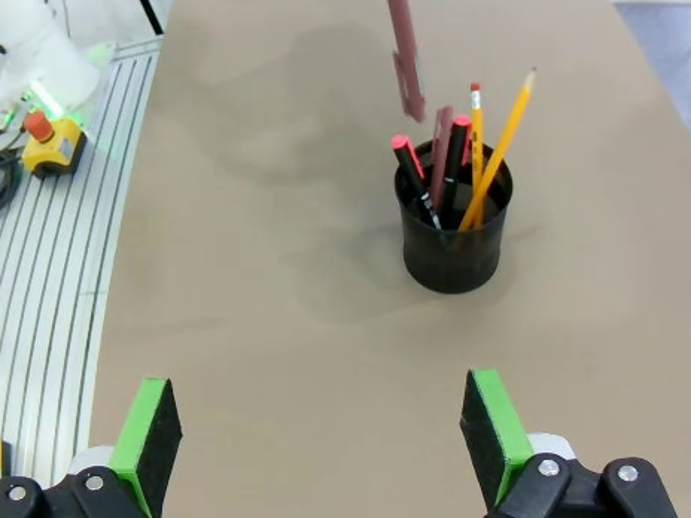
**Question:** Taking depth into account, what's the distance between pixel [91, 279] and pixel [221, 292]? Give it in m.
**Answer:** 0.297

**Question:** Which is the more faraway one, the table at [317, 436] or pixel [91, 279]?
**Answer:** pixel [91, 279]

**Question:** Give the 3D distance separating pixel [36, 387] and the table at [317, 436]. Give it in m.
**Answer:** 0.422

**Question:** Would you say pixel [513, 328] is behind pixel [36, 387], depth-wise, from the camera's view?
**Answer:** nope

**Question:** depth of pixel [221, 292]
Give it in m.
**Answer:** 0.471

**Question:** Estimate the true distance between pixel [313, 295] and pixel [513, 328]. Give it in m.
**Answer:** 0.167

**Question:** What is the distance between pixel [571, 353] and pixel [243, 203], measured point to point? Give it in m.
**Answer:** 0.326

